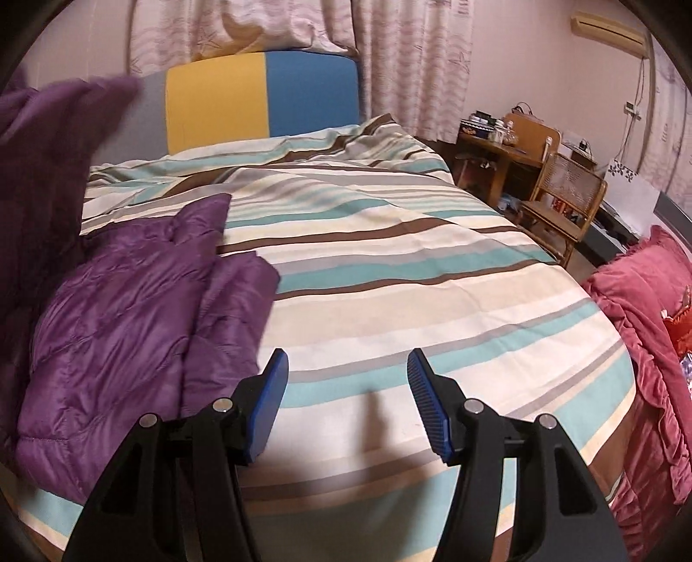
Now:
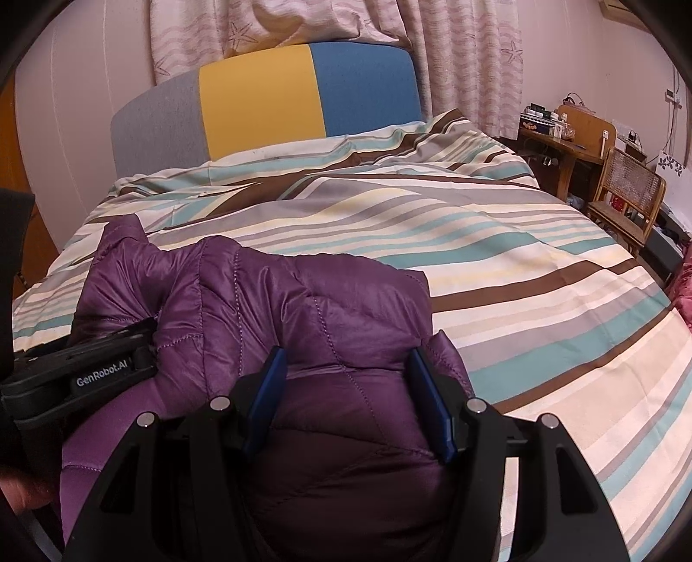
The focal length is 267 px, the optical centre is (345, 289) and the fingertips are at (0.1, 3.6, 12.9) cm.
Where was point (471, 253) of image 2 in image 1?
[331, 214]
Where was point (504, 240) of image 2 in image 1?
[360, 204]
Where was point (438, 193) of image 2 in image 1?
[330, 178]
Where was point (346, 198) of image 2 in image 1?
[254, 181]
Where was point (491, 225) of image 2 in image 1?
[353, 194]
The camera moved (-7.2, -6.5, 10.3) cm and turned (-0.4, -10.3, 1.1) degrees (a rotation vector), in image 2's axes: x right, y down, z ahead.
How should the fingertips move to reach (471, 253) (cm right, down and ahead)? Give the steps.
Match in image 1: (331, 214)
Lens distortion: too large to triangulate
Depth ≈ 22.0 cm
Right of the camera ≈ 11.3 cm
Down from the camera ≈ -3.2 cm
Offset = (right, down, depth) - fingertips = (11.3, -3.2, 22.0) - (0.1, 3.6, 12.9) = (11.2, -6.8, 9.1) cm
If I closed now, would that point be between the fingertips? no
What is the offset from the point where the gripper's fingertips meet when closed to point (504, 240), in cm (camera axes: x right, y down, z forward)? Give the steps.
Match in image 1: (360, 204)
Lens distortion: too large to triangulate
Depth ≈ 21.1 cm
Right of the camera ≈ 14.6 cm
Down from the camera ≈ -4.5 cm
Offset = (right, down, depth) - fingertips = (14.6, -4.5, 21.1) - (0.1, 3.6, 12.9) = (14.5, -8.1, 8.2) cm
If I closed now, would that point be between the fingertips? no
